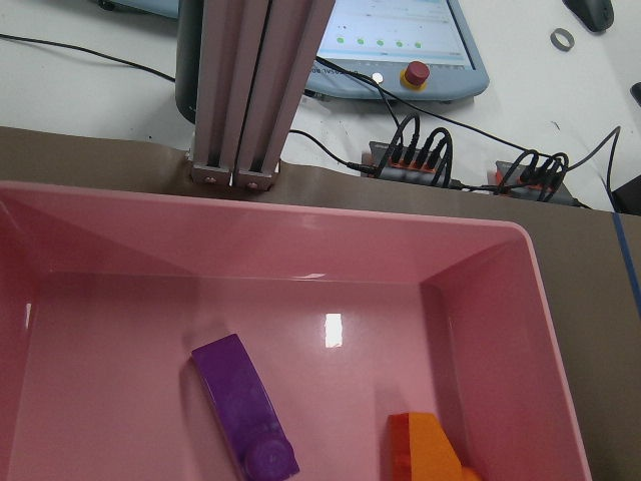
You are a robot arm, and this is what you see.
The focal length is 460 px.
The depth of the surface at 255,220 is 27.7 centimetres.
The depth of the surface at 569,317 is 42.4 centimetres.
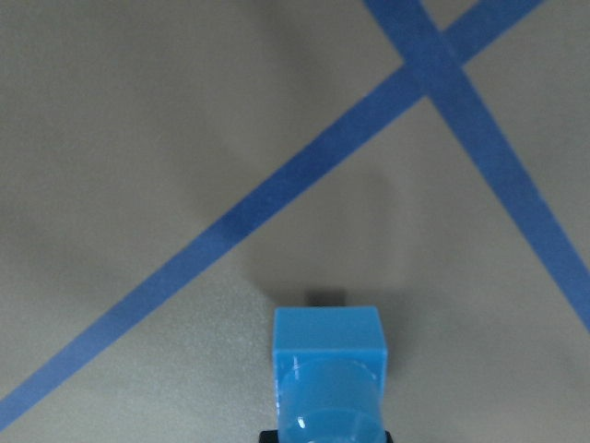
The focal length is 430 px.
The depth of the surface at 475,47 is 10.9 centimetres.
The depth of the surface at 52,191 is 12.5 centimetres.
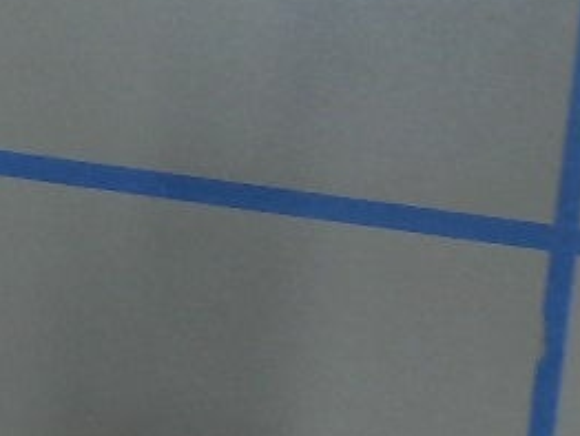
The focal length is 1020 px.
The depth of the surface at 27,226 is 39.2 centimetres.
The depth of the surface at 384,153 is 39.4 centimetres.
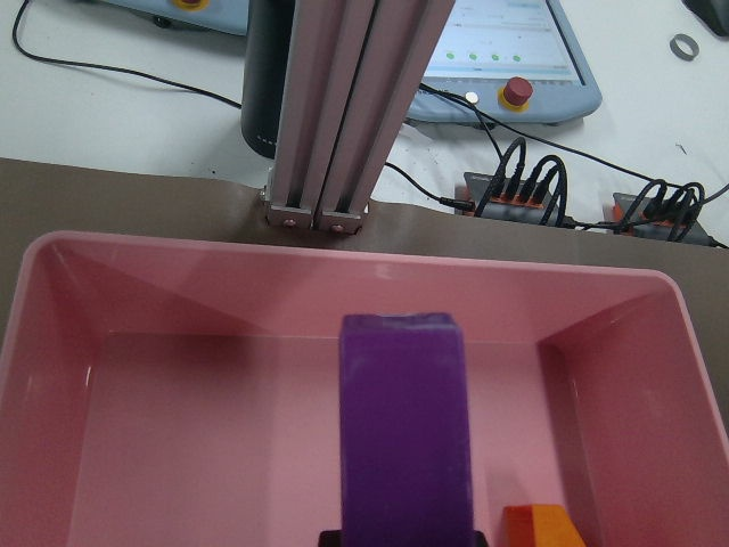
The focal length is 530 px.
The depth of the surface at 136,163 is 48.5 centimetres.
The depth of the surface at 617,114 is 67.1 centimetres.
